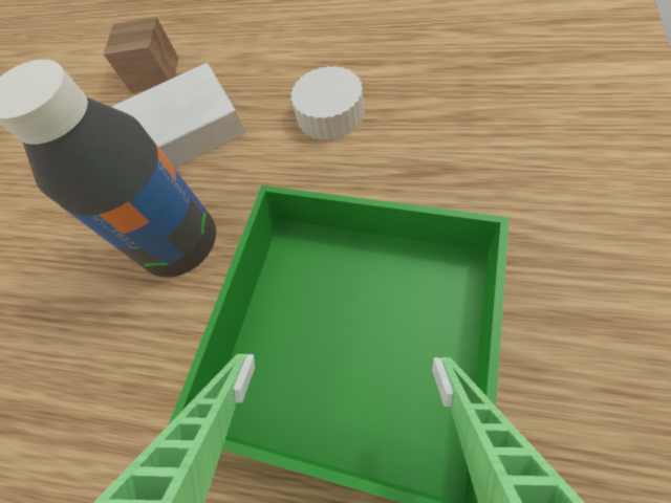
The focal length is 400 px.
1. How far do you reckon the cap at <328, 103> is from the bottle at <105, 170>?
approx 5.6 inches
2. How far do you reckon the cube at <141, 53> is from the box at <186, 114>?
approx 2.7 inches
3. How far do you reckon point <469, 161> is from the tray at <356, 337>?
approx 5.1 inches
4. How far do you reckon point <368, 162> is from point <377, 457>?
approx 6.6 inches
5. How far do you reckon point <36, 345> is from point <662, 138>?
approx 15.0 inches
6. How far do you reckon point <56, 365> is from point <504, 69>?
approx 13.1 inches
